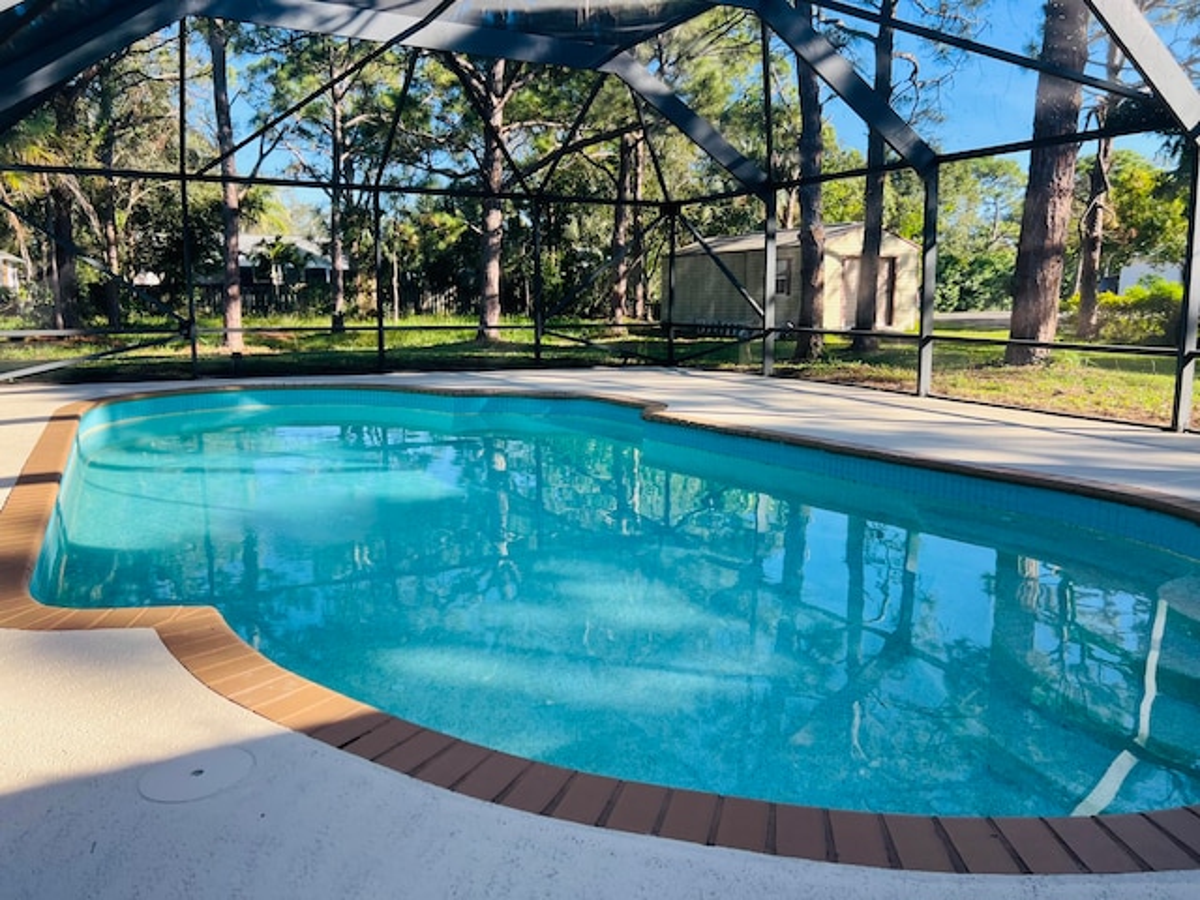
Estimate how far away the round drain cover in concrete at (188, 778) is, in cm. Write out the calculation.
Edge pixels: (138, 791), (254, 762)
True span ≈ 29.8 cm
Span in the image = sqrt((254 - 138)^2 + (791 - 762)^2) = 120 px
Focal length ≈ 870 px
Distance from the camera = focal length * true span / span in the image = 870 * 29.8 / 120 = 216.1 cm
